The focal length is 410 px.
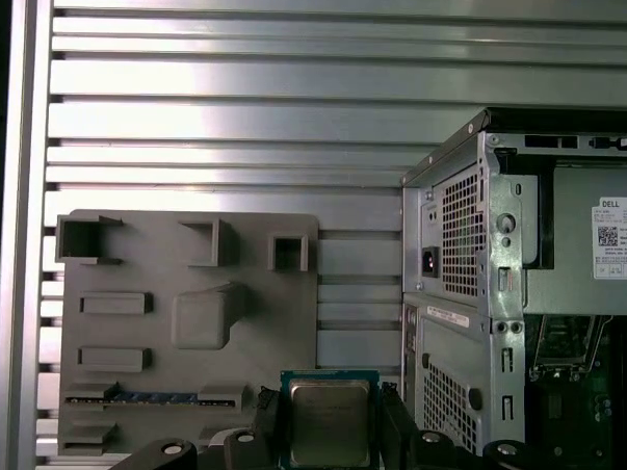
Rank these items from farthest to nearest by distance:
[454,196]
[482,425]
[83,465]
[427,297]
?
[83,465]
[427,297]
[454,196]
[482,425]

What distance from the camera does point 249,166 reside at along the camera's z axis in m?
0.369

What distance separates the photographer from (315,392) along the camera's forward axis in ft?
0.485

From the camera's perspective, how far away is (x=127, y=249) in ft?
1.158

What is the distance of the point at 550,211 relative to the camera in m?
0.201

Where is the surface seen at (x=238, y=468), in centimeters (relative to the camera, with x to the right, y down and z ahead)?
(-1.7, 5.2, 9.0)

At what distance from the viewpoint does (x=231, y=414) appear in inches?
13.55

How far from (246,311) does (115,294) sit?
0.110m

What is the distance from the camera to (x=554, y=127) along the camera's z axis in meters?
0.204

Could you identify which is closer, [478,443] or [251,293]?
[478,443]

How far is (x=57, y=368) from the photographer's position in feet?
1.153

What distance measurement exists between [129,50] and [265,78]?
0.417 feet

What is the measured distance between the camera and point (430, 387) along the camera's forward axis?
27.8cm

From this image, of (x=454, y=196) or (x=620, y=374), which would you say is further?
(x=620, y=374)

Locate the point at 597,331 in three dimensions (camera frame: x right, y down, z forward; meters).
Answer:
(0.234, 0.080, 0.338)

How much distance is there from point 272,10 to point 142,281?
27.1 cm

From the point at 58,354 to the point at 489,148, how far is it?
37.2 cm

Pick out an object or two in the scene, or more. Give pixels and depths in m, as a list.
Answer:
- grey tray (131, 261): 0.352 m
- cpu (330, 417): 0.147 m
